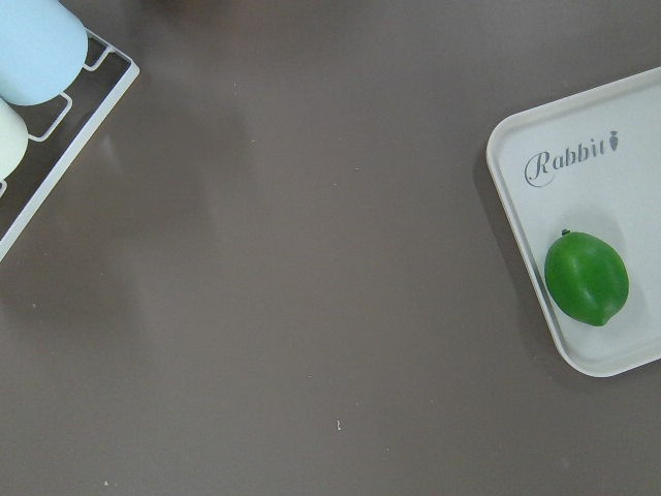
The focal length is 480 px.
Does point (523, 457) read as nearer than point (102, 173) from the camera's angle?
Yes

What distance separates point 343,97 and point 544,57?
0.177 metres

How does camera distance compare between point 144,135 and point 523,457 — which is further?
point 144,135

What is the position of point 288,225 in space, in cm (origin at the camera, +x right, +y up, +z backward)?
(-3.5, 2.1, -39.6)

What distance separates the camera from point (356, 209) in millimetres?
398

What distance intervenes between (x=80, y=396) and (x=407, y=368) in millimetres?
261

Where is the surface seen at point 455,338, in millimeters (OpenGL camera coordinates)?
(100, -70, -386)

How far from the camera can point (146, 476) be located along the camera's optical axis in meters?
0.375

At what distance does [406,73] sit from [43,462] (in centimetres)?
43.2

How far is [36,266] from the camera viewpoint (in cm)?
39.3

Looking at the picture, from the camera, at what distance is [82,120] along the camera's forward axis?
40.3cm

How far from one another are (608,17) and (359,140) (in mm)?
244

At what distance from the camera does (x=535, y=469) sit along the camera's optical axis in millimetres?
375

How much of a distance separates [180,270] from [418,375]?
0.690 ft

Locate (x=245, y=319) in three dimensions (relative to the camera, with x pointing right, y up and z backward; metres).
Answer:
(-0.069, -0.056, -0.388)

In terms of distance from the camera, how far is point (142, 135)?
405 mm

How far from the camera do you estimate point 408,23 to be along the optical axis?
0.415 meters

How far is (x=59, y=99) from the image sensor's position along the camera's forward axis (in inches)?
15.90

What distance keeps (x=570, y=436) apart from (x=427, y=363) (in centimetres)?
12.6

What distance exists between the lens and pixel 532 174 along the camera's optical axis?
1.311ft

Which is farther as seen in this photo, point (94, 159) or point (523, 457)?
point (94, 159)
